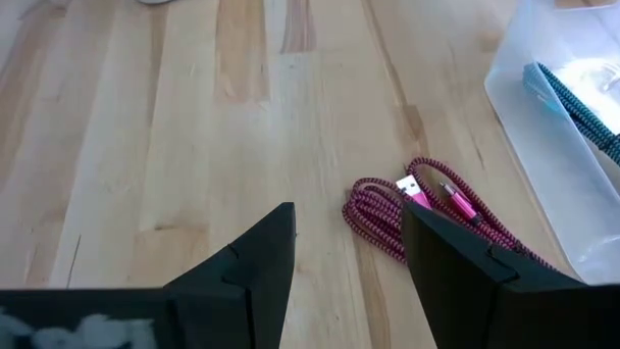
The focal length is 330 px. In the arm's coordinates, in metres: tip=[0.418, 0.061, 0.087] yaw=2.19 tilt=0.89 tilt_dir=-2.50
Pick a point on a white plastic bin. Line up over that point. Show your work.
White plastic bin: pixel (589, 42)
Where the gripper would land: (349, 281)
Gap right in the image ≈ 0.223 m
Gap up in the image ≈ 0.203 m
Image right, in the arm's axes = (cos(yaw), sin(yaw)) = (cos(2.19), sin(2.19)) = (-0.580, 0.814)
Image up, in the arm's axes = (-sin(yaw), cos(yaw)) = (-0.814, -0.580)
Move = gap right × image right + gap up × image up = 0.223 × (-0.580, 0.814) + 0.203 × (-0.814, -0.580) = (-0.295, 0.064) m
Target = tip + move = (0.418, 0.061) + (-0.295, 0.064) = (0.123, 0.125) m
Length of the move = √((-0.295)² + 0.064²) = 0.302 m
Lined up before moving (within 0.02 m)? 0.302 ≥ 0.02, so no
